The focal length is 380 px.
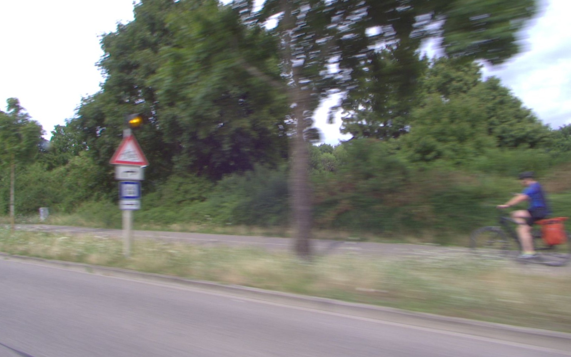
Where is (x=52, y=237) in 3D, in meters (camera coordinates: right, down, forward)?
(-7.62, 1.84, 12.16)

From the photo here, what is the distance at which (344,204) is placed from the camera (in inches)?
517

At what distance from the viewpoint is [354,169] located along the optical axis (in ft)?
51.7

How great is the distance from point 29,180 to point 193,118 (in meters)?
26.2

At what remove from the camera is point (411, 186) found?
13.6 metres

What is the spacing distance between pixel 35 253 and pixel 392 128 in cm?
3142

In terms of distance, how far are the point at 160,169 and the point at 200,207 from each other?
31.5 feet

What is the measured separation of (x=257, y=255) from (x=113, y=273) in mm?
3189

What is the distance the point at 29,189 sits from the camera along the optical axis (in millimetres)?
29821

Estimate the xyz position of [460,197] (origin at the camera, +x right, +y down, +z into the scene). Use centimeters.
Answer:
(539, 59, 1168)

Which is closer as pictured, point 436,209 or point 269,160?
point 436,209

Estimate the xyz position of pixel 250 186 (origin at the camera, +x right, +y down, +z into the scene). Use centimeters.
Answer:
(-155, 37, 1673)

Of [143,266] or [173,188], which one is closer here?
[143,266]

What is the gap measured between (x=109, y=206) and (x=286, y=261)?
20.4 metres

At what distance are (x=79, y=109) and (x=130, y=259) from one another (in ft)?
40.5

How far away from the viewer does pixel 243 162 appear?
20.2 m

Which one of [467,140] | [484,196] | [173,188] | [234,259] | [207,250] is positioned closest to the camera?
[234,259]

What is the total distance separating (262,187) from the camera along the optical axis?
623 inches

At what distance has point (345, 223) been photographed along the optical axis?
512 inches

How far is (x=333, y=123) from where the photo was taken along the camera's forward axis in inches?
454

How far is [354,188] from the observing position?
50.3 feet

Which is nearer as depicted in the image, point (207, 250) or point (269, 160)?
point (207, 250)

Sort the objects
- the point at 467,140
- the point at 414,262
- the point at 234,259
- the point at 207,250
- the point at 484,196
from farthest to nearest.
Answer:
the point at 467,140
the point at 484,196
the point at 207,250
the point at 234,259
the point at 414,262
